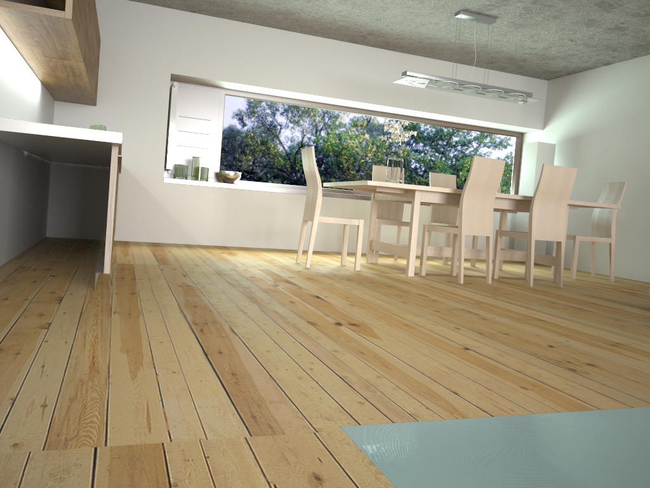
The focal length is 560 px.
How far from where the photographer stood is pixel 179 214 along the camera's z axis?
6.02 m

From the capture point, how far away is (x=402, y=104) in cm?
685

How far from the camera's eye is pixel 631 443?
139 centimetres

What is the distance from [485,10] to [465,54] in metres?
1.46

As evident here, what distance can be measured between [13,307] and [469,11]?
15.0ft

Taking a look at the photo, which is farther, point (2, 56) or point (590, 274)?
point (590, 274)

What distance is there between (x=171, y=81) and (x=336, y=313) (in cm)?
443

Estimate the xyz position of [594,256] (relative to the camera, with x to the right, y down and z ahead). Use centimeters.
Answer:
(288, 31, 601)

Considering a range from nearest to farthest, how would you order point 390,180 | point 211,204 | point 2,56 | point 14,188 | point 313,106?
point 2,56, point 14,188, point 390,180, point 211,204, point 313,106

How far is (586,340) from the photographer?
103 inches

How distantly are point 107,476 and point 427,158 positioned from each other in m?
6.84

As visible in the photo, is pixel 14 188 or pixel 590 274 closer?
pixel 14 188

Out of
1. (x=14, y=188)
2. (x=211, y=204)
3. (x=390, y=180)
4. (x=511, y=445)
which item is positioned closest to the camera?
(x=511, y=445)

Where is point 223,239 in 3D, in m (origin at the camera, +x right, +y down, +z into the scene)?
(-1.12, 0.13, 6.20)

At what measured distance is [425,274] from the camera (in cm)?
492

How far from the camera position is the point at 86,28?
12.2 feet

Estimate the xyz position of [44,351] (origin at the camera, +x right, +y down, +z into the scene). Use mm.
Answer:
(-878, 390, 1763)

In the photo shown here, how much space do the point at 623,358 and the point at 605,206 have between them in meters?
3.17

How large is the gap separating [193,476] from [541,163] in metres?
6.84

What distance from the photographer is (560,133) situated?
7.29m

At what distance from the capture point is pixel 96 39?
16.1ft

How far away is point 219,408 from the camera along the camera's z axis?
141 cm

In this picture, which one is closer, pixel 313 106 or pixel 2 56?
pixel 2 56
